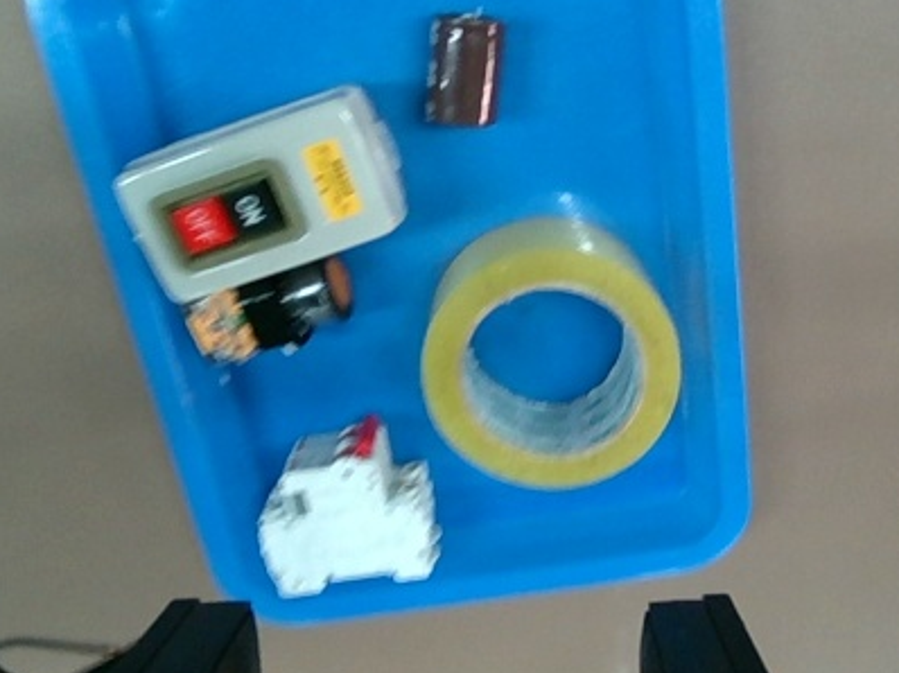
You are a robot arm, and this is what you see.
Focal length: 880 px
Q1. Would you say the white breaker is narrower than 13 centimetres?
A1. yes

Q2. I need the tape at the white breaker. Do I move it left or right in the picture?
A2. left

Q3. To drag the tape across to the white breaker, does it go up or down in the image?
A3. down

